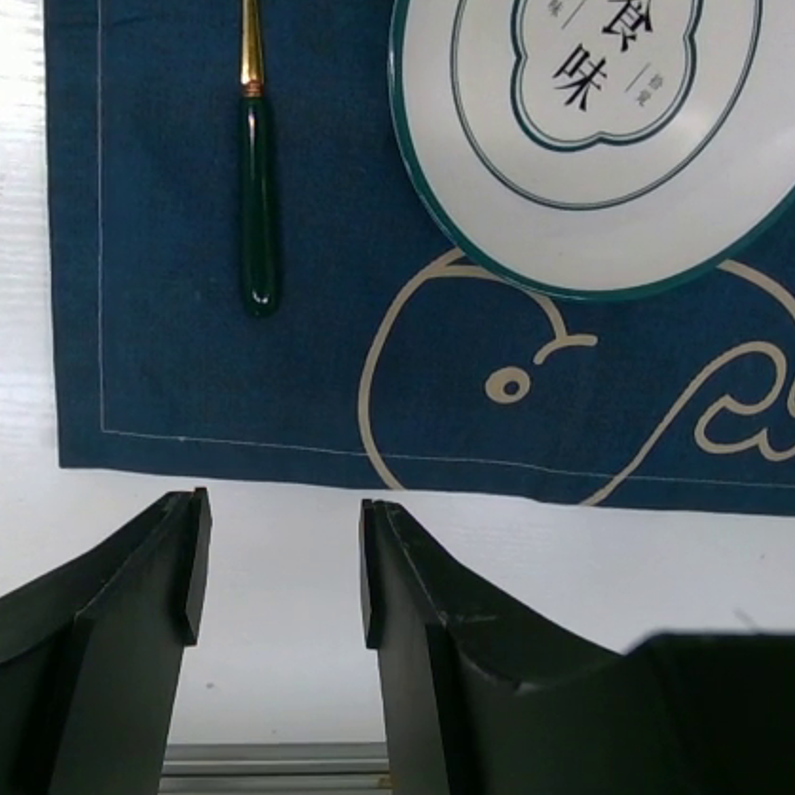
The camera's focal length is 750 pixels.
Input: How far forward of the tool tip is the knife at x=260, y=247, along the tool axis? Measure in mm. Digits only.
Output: 160
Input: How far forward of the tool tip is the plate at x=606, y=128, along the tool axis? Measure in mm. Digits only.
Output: 191
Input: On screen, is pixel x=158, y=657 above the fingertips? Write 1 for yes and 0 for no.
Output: 0
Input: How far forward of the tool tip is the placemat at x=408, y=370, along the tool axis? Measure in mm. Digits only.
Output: 146
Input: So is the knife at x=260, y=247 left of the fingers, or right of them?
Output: left
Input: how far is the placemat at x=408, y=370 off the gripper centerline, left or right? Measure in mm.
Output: right 48
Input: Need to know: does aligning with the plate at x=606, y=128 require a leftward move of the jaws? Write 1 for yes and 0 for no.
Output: 0
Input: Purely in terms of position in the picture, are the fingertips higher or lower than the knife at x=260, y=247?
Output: lower
